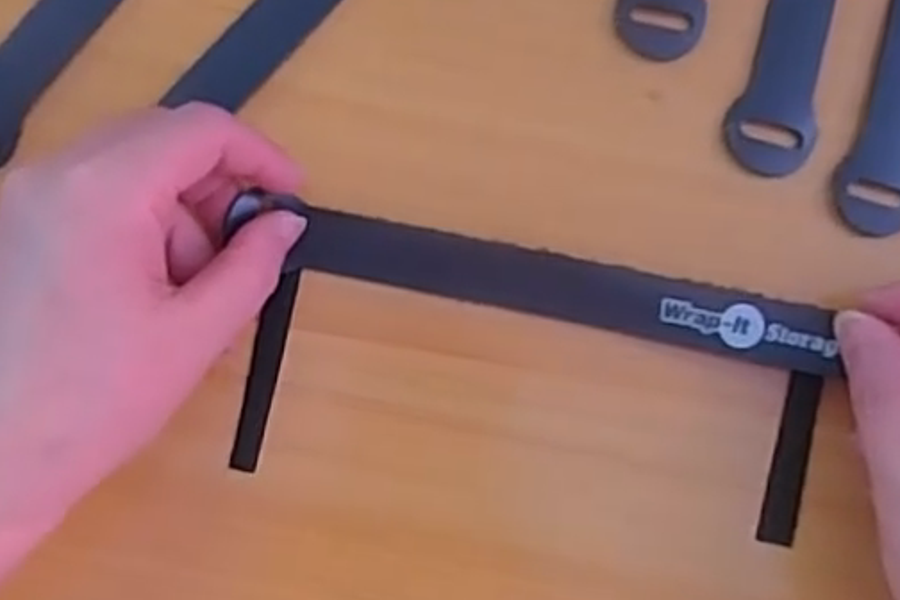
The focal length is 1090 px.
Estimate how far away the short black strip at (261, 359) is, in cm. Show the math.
Edges: (286, 271), (239, 472)
Actual size ≈ 6.3 cm
Size in pixels = √((286 − 239)² + (472 − 271)²) = 206 px
Depth = focal length × actual size ÷ size in pixels = 1090 × 6.3 ÷ 206 = 33.3 cm
